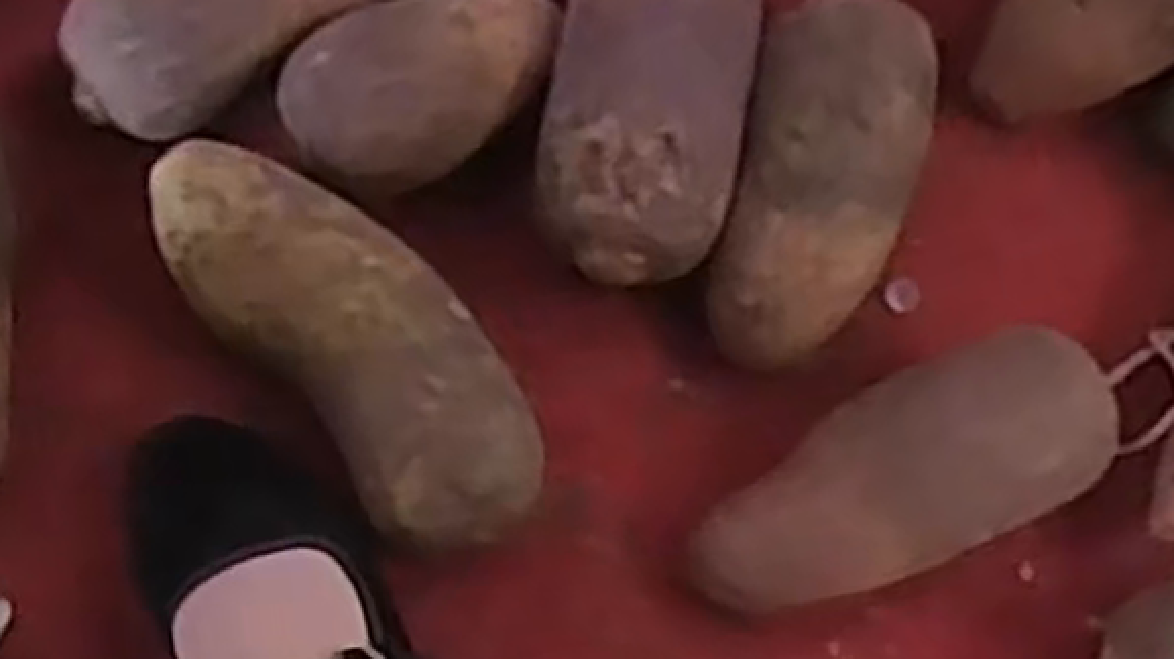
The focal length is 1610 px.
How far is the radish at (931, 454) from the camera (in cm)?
62.3
